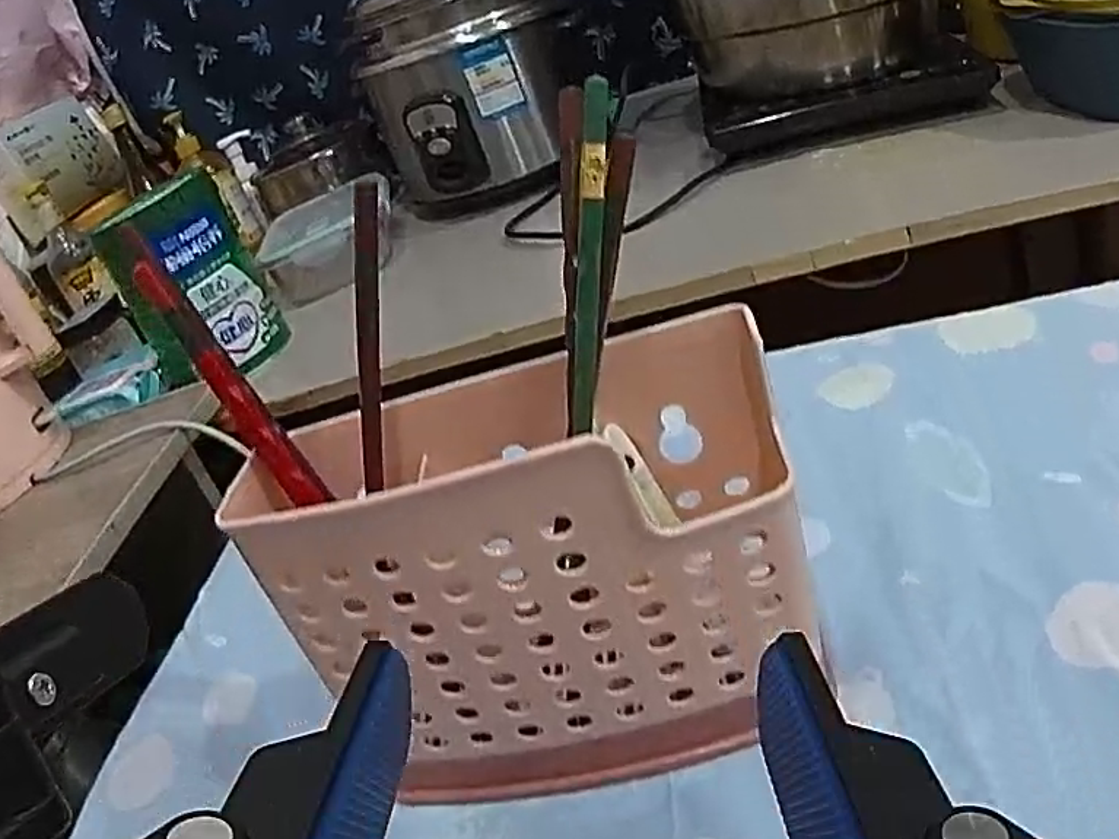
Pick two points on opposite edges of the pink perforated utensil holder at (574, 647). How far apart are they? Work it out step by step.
Physical span ~ 15.8 cm
Edge pixels: (473, 377), (587, 785)
Apparent span = sqrt((587 - 473)**2 + (785 - 377)**2) = 424 px
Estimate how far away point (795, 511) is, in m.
0.282
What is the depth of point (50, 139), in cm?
104.5
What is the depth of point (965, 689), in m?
0.303
